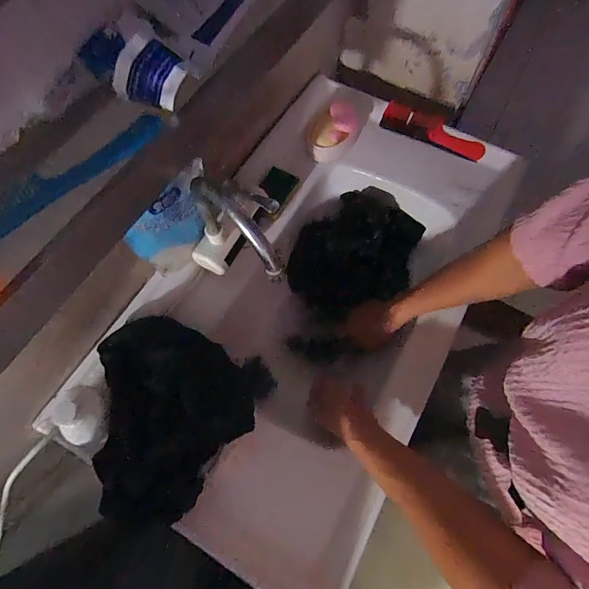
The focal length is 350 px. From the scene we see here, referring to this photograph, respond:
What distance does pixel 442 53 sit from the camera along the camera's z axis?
0.599 m

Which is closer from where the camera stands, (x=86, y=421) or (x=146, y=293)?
(x=86, y=421)

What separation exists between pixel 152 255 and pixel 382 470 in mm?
417

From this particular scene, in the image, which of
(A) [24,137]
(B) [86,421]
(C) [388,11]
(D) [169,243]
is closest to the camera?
(A) [24,137]

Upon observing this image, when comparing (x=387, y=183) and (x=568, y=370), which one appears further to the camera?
(x=387, y=183)

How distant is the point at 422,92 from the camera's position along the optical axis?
2.322 feet

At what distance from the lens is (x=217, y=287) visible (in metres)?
0.607

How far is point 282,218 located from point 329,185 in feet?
0.395

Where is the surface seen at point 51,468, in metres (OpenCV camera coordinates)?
(-0.381, 0.272, 0.597)

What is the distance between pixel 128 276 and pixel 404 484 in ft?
1.495

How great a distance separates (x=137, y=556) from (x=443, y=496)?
582 millimetres

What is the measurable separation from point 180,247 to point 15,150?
0.237 m

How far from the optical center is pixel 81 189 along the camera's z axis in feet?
0.919

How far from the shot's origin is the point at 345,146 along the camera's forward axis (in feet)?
2.129

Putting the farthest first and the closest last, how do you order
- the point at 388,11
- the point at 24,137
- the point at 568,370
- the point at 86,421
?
the point at 388,11 > the point at 86,421 > the point at 24,137 > the point at 568,370

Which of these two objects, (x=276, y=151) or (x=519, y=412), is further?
(x=276, y=151)

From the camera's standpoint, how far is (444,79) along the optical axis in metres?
0.648

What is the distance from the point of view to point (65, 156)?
32.7 cm

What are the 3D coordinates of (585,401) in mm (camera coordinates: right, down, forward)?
(212, 77, 244)

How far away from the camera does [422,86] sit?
69.4 centimetres

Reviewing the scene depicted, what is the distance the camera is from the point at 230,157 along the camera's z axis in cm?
59.8

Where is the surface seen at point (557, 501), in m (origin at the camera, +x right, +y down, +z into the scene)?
(0.186, 0.145, 0.243)

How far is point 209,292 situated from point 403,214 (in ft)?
1.313
